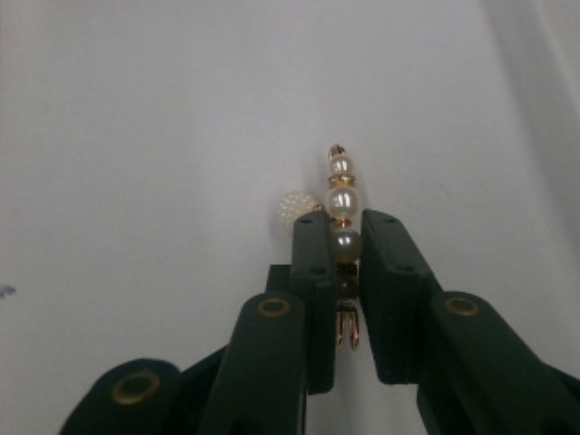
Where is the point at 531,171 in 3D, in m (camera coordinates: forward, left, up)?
(0.121, -0.076, 0.015)

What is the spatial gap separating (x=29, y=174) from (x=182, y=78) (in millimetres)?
58

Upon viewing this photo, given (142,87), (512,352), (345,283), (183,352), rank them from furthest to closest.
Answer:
(142,87) > (183,352) > (345,283) > (512,352)

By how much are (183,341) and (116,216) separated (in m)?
0.044

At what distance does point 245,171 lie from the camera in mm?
125

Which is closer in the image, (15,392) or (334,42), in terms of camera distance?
(15,392)

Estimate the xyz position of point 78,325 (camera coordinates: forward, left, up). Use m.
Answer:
(0.116, 0.061, -0.031)

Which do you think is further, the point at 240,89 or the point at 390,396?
the point at 240,89

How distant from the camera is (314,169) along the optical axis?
0.408 ft

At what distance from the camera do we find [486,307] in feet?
0.220

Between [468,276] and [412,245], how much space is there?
0.150 ft

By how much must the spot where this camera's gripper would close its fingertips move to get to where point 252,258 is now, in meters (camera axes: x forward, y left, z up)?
(0.007, 0.023, -0.006)

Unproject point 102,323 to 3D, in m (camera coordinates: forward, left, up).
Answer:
(0.116, 0.055, -0.031)

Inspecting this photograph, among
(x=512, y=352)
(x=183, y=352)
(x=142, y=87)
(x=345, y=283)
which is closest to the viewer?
(x=512, y=352)

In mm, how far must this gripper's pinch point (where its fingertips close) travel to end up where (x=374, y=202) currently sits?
19

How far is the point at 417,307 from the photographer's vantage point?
72mm

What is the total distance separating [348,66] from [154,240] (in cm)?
8.5

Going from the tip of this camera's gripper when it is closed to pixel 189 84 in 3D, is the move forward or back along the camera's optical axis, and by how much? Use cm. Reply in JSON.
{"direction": "forward", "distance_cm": 2.1}

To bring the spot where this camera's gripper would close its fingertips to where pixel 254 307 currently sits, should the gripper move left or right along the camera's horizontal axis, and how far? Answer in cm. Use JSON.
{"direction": "left", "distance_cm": 1.9}

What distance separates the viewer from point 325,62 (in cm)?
13.3

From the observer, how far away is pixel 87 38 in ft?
0.455

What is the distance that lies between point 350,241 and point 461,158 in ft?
0.186

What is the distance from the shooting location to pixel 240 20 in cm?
13.8

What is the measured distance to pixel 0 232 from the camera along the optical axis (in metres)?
0.124

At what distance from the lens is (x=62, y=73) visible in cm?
13.6

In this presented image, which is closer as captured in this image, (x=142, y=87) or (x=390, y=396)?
(x=390, y=396)

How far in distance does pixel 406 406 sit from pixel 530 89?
0.108 m
